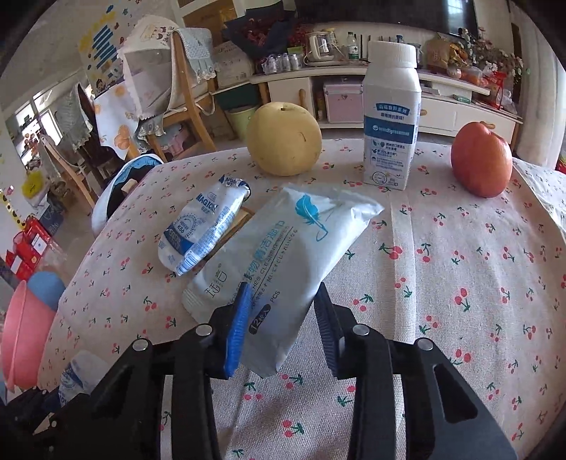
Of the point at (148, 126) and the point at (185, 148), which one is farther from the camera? point at (185, 148)
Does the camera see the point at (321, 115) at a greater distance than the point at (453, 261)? Yes.
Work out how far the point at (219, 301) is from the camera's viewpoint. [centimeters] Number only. 12.7
